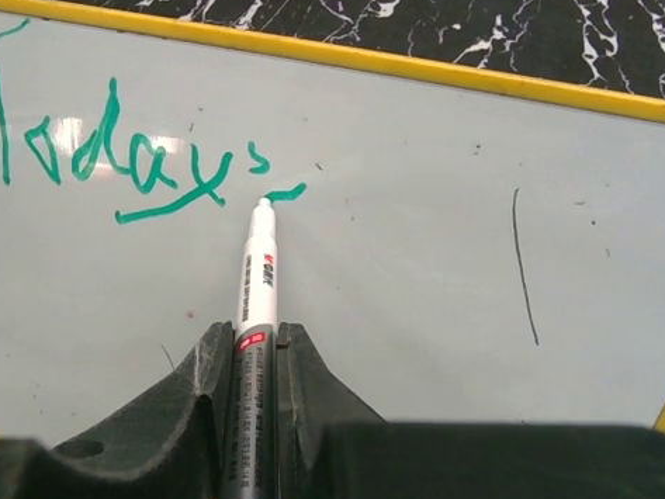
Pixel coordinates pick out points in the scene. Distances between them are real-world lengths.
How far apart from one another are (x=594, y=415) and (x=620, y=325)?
0.036 m

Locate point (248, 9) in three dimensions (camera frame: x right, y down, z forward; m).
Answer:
(-0.067, -0.189, 0.479)

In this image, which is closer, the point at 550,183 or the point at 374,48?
the point at 550,183

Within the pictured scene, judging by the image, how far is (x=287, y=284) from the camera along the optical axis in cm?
21.3

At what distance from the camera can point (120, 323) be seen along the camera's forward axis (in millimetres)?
238

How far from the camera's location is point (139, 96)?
0.642ft

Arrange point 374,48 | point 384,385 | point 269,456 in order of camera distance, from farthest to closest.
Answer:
point 374,48 > point 384,385 > point 269,456

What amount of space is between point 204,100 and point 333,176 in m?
0.048

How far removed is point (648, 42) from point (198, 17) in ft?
1.104

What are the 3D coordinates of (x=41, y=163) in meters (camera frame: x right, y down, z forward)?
(-0.106, -0.031, 0.213)

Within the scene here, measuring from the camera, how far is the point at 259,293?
152 millimetres

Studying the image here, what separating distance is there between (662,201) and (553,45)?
322 millimetres

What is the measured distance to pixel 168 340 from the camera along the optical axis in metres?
0.236

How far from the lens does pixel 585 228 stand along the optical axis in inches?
7.27

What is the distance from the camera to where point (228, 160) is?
198 millimetres

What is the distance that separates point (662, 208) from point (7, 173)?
0.218 metres

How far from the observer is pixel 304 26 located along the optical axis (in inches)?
18.48

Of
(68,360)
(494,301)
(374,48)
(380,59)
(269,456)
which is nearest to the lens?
(269,456)

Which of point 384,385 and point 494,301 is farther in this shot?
point 384,385

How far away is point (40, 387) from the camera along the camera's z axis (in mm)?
261

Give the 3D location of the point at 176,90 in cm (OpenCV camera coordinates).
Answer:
(-5.0, -5.1, 19.2)

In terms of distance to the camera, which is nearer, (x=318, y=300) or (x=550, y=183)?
(x=550, y=183)

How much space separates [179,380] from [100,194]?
0.133 meters
